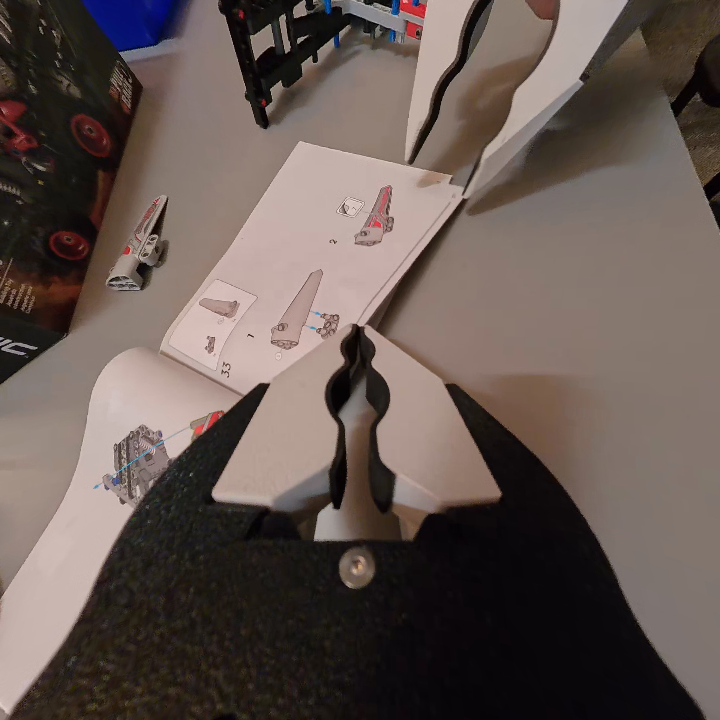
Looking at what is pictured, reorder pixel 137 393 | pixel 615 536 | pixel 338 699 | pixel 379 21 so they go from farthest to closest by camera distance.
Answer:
1. pixel 379 21
2. pixel 137 393
3. pixel 615 536
4. pixel 338 699

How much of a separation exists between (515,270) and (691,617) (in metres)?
0.177

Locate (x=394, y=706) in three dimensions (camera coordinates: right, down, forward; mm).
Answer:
(4, 43, 37)

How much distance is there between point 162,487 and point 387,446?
51 mm

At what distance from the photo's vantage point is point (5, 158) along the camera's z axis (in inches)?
7.34

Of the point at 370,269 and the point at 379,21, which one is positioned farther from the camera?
the point at 379,21

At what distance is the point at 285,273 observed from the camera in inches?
8.04

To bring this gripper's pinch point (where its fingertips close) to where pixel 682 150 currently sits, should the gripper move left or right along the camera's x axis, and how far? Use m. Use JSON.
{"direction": "right", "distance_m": 0.202}

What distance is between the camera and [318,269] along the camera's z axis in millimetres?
202

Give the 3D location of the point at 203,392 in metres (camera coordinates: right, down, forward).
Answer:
(-0.084, 0.017, 0.162)

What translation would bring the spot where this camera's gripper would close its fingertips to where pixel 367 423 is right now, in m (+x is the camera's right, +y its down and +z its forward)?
(0.004, 0.050, 0.017)

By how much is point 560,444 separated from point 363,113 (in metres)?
0.274

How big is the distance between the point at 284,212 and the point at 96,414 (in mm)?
177

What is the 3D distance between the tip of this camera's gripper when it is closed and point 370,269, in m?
0.063

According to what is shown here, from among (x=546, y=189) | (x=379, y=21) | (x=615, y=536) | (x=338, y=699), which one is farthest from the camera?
(x=379, y=21)

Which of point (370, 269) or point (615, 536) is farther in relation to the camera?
point (370, 269)

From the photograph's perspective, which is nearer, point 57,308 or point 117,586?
point 117,586

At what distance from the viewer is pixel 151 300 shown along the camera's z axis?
217mm

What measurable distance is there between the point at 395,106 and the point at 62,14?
25.4 centimetres

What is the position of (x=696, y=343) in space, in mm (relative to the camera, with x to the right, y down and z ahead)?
(174, -8, 156)

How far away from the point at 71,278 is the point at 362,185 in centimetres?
22.5

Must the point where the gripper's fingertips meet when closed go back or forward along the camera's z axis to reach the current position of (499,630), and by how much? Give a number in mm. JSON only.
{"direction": "back", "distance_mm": 109}

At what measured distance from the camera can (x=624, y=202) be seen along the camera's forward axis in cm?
18.5

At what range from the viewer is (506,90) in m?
0.226

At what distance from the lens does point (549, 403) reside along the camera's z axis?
0.159 metres

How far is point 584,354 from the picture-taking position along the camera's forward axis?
6.41 inches

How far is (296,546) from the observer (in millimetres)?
52
